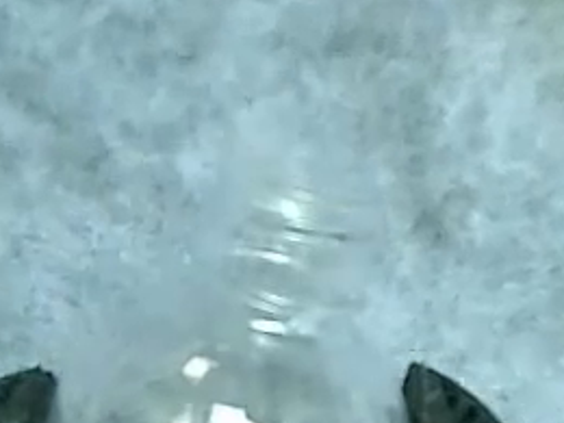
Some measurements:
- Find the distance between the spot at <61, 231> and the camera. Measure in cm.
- 12.4 cm
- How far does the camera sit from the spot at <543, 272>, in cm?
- 13.2 cm
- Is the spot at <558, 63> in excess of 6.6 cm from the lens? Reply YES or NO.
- YES
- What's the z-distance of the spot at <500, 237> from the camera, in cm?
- 13.0 cm
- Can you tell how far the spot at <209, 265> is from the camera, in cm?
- 12.7 cm
